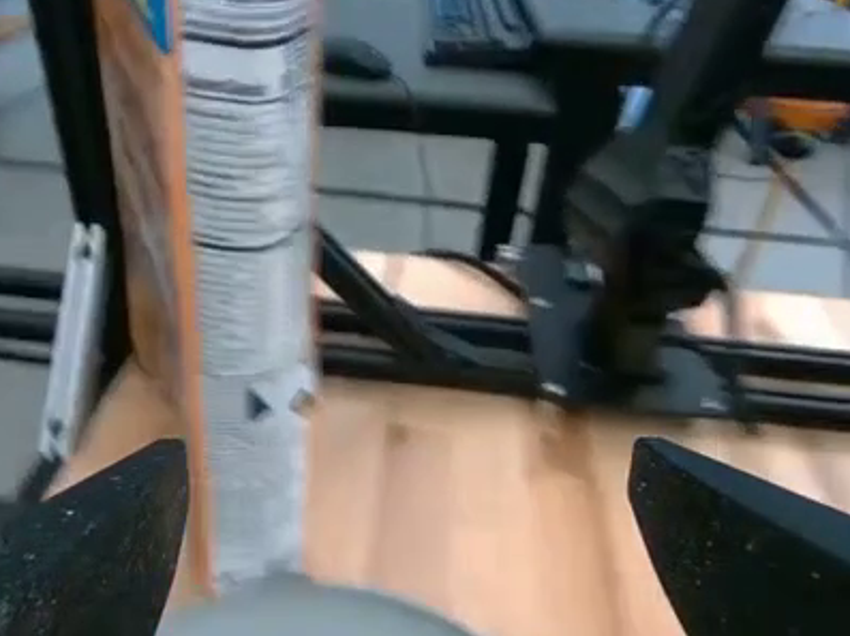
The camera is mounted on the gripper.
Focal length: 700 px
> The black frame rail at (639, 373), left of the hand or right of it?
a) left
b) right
b
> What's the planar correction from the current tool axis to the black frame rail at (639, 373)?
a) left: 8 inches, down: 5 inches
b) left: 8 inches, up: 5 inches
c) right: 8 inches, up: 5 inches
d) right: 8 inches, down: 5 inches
d
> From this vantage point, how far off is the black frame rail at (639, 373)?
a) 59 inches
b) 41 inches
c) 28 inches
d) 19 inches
d
